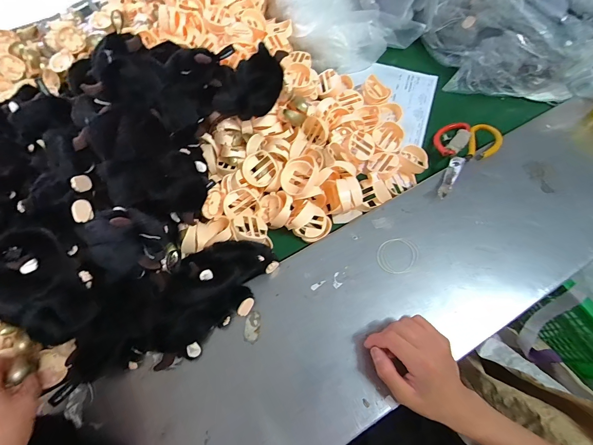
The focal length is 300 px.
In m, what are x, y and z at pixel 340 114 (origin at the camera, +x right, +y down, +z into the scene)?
(0.084, -0.203, 0.567)

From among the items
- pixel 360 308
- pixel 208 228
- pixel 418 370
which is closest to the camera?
pixel 418 370

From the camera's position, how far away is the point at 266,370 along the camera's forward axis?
1.315 feet

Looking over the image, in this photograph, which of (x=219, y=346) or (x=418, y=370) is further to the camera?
(x=219, y=346)

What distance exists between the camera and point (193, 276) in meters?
0.395

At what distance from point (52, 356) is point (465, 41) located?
0.910 metres

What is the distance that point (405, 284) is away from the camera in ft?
1.458

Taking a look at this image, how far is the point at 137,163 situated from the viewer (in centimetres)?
36.4

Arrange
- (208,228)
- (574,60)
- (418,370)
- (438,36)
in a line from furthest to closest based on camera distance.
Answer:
1. (438,36)
2. (574,60)
3. (208,228)
4. (418,370)

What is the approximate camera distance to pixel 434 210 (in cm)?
48.4

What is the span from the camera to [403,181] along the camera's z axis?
0.550m

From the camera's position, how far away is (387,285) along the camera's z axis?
1.458ft

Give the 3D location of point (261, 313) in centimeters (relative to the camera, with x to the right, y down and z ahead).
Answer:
(-4.9, 12.9, 42.8)

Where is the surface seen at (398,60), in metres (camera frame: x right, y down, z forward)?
(0.238, -0.376, 0.702)

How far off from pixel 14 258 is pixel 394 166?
0.534 metres

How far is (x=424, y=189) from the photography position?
0.505m

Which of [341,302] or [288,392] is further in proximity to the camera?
[341,302]

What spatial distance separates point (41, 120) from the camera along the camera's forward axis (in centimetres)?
44.3

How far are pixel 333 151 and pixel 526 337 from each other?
23.62 inches

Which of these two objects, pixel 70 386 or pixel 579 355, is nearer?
pixel 70 386

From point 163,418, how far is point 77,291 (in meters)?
0.192

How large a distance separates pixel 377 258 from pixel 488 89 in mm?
450

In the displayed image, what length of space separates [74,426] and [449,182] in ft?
2.034
